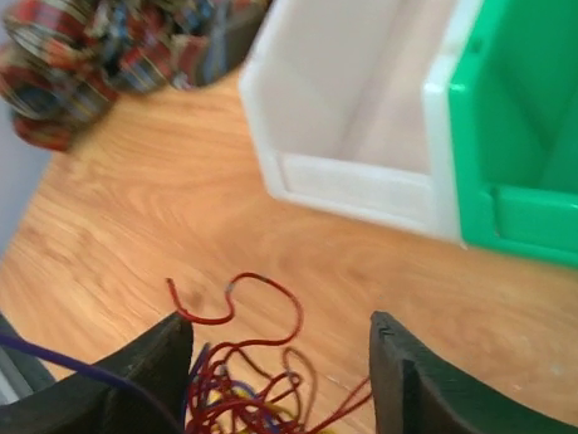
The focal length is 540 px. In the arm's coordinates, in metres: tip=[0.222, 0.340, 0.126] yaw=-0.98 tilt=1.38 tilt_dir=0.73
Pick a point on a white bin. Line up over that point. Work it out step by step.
White bin: pixel (341, 92)
Spot straight below the gripper: (454, 397)
Error right in the image ≈ -0.035 m
Error up in the image ≈ 0.173 m
Image right, in the arm's axes = (cos(yaw), sin(yaw)) = (cos(-0.98), sin(-0.98)) = (0.557, -0.830)
Image up, in the arm's axes = (-sin(yaw), cos(yaw)) = (0.830, 0.557)
Move = error right × image right + error up × image up = -0.035 × (0.557, -0.830) + 0.173 × (0.830, 0.557) = (0.124, 0.125) m
Goal = tip + move = (0.222, 0.340) + (0.124, 0.125) = (0.346, 0.465) m
Distance to move = √(0.124² + 0.125²) = 0.176 m
Lined up to begin with (within 0.02 m)? 0.176 ≥ 0.02, so no
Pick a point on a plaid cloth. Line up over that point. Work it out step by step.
Plaid cloth: pixel (122, 25)
Spot straight below the gripper: (454, 397)
Error right in the image ≈ -0.232 m
Error up in the image ≈ 0.336 m
Image right, in the arm's axes = (cos(yaw), sin(yaw)) = (cos(-0.98), sin(-0.98)) = (0.557, -0.830)
Image up, in the arm's axes = (-sin(yaw), cos(yaw)) = (0.830, 0.557)
Move = error right × image right + error up × image up = -0.232 × (0.557, -0.830) + 0.336 × (0.830, 0.557) = (0.150, 0.380) m
Goal = tip + move = (0.222, 0.340) + (0.150, 0.380) = (0.372, 0.720) m
Distance to move = √(0.150² + 0.380²) = 0.409 m
Lined up to begin with (within 0.02 m)? 0.409 ≥ 0.02, so no
